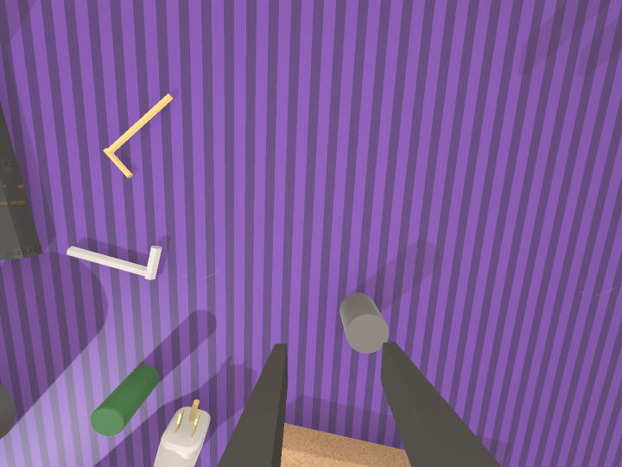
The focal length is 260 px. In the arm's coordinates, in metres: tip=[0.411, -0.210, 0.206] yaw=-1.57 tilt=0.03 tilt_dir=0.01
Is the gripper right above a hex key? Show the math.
Hex key: at (120, 263)
Going straight down, the gripper lands at: (319, 268)
Gap right in the image ≈ -0.153 m
Gap up in the image ≈ 0.008 m
Image right, in the arm's axes = (cos(yaw), sin(yaw)) = (cos(-1.57), sin(-1.57)) = (0.001, -1.000)
Image up, in the arm's axes = (-sin(yaw), cos(yaw)) = (1.000, 0.001)
Move = gap right × image right + gap up × image up = -0.153 × (0.001, -1.000) + 0.008 × (1.000, 0.001) = (0.008, 0.153) m
New position = tip + move = (0.411, -0.210) + (0.008, 0.153) = (0.419, -0.057) m
Distance to move = √(0.008² + 0.153²) = 0.153 m
Lined up (within 0.02 m)? 0.153 ≥ 0.02, so no
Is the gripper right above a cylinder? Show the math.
Cylinder: at (363, 323)
Going straight down, the gripper lands at: (319, 268)
Gap right in the image ≈ 0.028 m
Gap up in the image ≈ -0.028 m
Image right, in the arm's axes = (cos(yaw), sin(yaw)) = (cos(-1.57), sin(-1.57)) = (0.001, -1.000)
Image up, in the arm's axes = (-sin(yaw), cos(yaw)) = (1.000, 0.001)
Move = gap right × image right + gap up × image up = 0.028 × (0.001, -1.000) + (-0.028) × (1.000, 0.001) = (-0.028, -0.028) m
New position = tip + move = (0.411, -0.210) + (-0.028, -0.028) = (0.383, -0.238) m
Distance to move = √((-0.028)² + (-0.028)²) = 0.040 m
Lined up (within 0.02 m)? 0.040 ≥ 0.02, so no
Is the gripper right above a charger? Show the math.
Charger: at (183, 438)
Going straight down, the gripper lands at: (319, 268)
Gap right in the image ≈ -0.107 m
Gap up in the image ≈ -0.125 m
Image right, in the arm's axes = (cos(yaw), sin(yaw)) = (cos(-1.57), sin(-1.57)) = (0.001, -1.000)
Image up, in the arm's axes = (-sin(yaw), cos(yaw)) = (1.000, 0.001)
Move = gap right × image right + gap up × image up = -0.107 × (0.001, -1.000) + (-0.125) × (1.000, 0.001) = (-0.125, 0.107) m
New position = tip + move = (0.411, -0.210) + (-0.125, 0.107) = (0.286, -0.103) m
Distance to move = √((-0.125)² + 0.107²) = 0.165 m
Lined up (within 0.02 m)? 0.165 ≥ 0.02, so no
